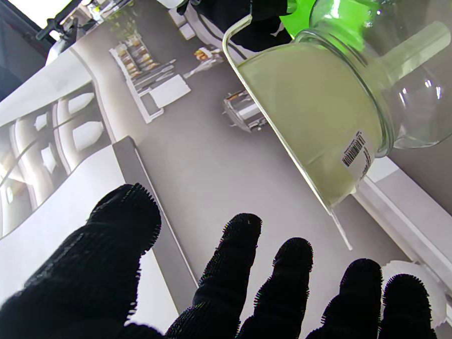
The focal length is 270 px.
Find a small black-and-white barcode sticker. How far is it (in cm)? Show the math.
Pixel: (357, 158)
Endpoints: (349, 171), (368, 140)
Span in the image = √((368 - 349)² + (171 - 140)²) = 36 px
Actual span ≈ 2.0 cm
Distance = focal length · actual span / span in the image = 270 · 2.0 / 36 = 15.0 cm
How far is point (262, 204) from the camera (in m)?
0.529
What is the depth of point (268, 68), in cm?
14.3
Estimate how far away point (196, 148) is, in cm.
60.3
